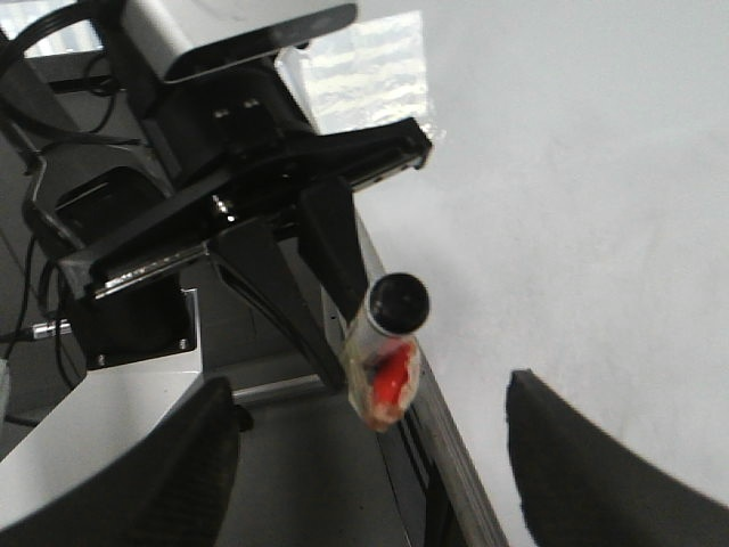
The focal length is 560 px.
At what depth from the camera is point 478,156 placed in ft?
1.30

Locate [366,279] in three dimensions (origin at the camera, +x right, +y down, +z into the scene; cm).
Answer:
(-0.1, 0.7, 20.6)

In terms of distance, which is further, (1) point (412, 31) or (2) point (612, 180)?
(1) point (412, 31)

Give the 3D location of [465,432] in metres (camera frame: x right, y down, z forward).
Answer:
(0.052, 0.092, 0.302)

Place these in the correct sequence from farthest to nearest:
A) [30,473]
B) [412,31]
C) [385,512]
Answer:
[385,512], [412,31], [30,473]

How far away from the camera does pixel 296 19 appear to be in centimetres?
17.8

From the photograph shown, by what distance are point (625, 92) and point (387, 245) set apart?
189 millimetres

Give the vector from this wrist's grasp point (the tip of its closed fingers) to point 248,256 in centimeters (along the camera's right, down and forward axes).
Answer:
(-4.3, -3.3, 8.0)

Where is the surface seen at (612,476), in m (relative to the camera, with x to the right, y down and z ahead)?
(0.031, 0.028, 0.072)

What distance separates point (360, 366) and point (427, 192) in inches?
10.80

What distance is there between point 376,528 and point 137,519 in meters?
1.21

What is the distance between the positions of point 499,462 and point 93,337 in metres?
0.37

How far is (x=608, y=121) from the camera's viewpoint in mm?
322

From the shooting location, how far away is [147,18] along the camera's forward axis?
0.17m

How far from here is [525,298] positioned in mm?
308

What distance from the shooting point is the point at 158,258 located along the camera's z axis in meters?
0.20

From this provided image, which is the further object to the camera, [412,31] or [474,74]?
[412,31]

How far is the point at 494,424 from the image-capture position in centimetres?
29.2

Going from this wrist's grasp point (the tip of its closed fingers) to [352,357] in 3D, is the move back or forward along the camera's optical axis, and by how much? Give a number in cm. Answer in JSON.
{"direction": "forward", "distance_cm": 5.0}

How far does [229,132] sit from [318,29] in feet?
0.16

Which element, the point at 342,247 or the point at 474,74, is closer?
the point at 342,247

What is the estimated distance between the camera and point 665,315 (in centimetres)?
25.1

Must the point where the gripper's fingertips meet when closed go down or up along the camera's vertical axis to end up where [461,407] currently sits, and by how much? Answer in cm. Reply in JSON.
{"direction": "down", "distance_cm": 4.9}

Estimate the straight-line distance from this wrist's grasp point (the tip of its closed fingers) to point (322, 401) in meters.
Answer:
1.31

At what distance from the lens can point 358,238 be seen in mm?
214

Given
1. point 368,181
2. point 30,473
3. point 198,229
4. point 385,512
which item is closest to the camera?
point 198,229

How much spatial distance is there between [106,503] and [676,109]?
0.31 m
